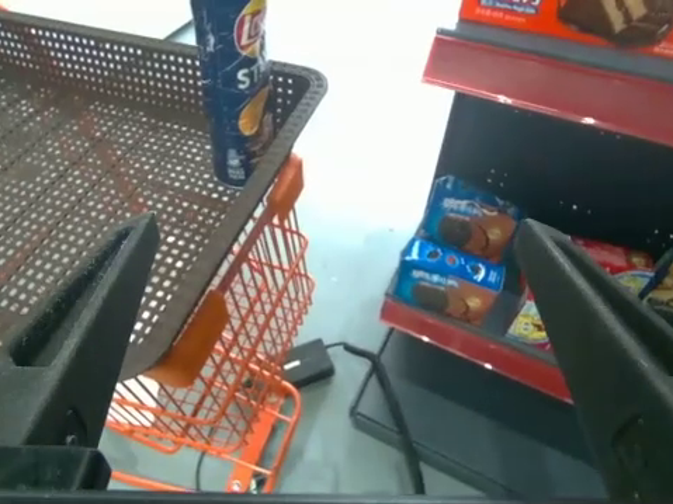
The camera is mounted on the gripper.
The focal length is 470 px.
<question>Edge to edge, how wide is the black box, in m? Roughly is fine. Answer in JSON.</question>
<answer>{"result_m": 0.12}</answer>
